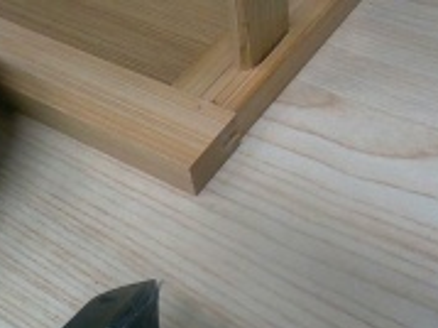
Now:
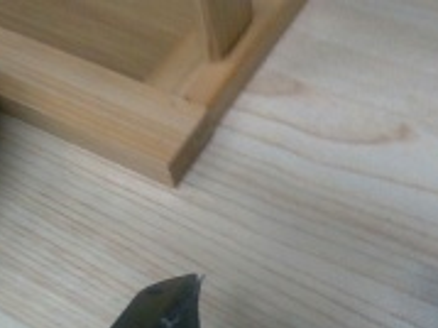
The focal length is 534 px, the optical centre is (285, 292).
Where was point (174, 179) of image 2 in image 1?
[196, 186]
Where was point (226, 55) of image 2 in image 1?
[258, 62]
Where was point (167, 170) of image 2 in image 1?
[188, 173]
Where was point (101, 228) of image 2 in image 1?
[113, 233]
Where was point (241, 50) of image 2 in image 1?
[274, 58]
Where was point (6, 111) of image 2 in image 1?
[26, 113]
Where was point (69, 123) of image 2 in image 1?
[89, 123]
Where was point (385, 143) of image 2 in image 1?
[425, 158]
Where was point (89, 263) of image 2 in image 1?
[97, 268]
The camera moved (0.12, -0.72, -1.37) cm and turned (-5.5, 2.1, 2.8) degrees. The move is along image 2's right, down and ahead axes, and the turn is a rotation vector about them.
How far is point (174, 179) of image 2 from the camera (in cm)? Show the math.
In image 1: (196, 186)
Lens distortion: small
Without the rotation = (196, 186) rotated by (5.5, -2.1, -2.8) degrees = (167, 136)
Parallax in y = 136 - 179 = -43 px
Pixels from centre = 136 - 292 = -156 px
Depth = (focal length · move down - pixels from centre · move ahead) / parallax = (534 · (-0.72) - (-156) · (-1.37)) / (-43) = (-384.48 - 213.72) / (-43) = -598.2 / (-43) = 13.9 cm
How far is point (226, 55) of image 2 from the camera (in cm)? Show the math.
In image 1: (258, 62)
Lens distortion: small
Without the rotation = (258, 62) rotated by (5.5, -2.1, -2.8) degrees = (223, 0)
Parallax in y = 0 - 55 = -55 px
Pixels from centre = 0 - 292 = -292 px
Depth = (focal length · move down - pixels from centre · move ahead) / parallax = (534 · (-0.72) - (-292) · (-1.37)) / (-55) = (-384.48 - 400.04) / (-55) = -784.52 / (-55) = 14.3 cm
